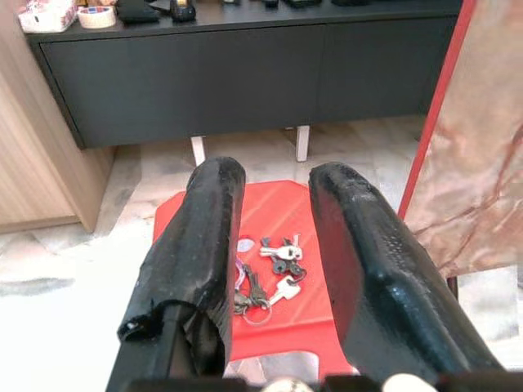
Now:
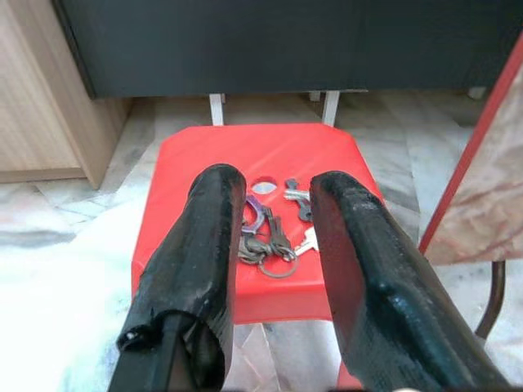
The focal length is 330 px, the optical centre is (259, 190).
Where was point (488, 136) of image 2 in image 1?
[417, 190]
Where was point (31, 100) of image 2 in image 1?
[27, 161]
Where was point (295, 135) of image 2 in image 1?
[267, 193]
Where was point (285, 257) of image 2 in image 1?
[263, 306]
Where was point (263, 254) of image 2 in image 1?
[246, 306]
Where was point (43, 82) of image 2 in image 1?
[39, 144]
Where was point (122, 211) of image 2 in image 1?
[118, 252]
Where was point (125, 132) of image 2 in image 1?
[113, 174]
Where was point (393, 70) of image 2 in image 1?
[354, 105]
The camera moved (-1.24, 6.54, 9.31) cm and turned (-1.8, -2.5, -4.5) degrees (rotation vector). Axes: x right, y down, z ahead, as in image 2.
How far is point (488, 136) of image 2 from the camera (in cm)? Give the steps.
In image 1: (417, 190)
Lens distortion: small
With the camera's turn undone = (417, 190) rotated by (1.8, 2.5, 4.5) degrees = (435, 193)
Shift in y = 193 - 136 = 57 px
Pixels from centre = 193 - 190 = 3 px
Depth = (focal length * move down - pixels from centre * move ahead) / shift = (330 * 6.54 - 3 * 9.31) / 57 = (2158.2 - 27.93) / 57 = 2130.27 / 57 = 37.4 cm
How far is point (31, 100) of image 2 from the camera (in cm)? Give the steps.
In image 1: (27, 161)
Lens distortion: small
With the camera's turn undone = (27, 161) rotated by (1.8, 2.5, 4.5) degrees = (50, 134)
Shift in y = 134 - 100 = 34 px
Pixels from centre = 134 - 190 = -56 px
Depth = (focal length * move down - pixels from centre * move ahead) / shift = (330 * 6.54 - (-56) * 9.31) / 34 = (2158.2 - (-521.36)) / 34 = 2679.56 / 34 = 78.8 cm
